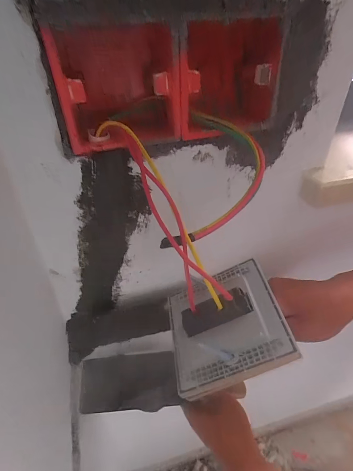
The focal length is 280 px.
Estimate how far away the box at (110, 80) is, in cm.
21.8
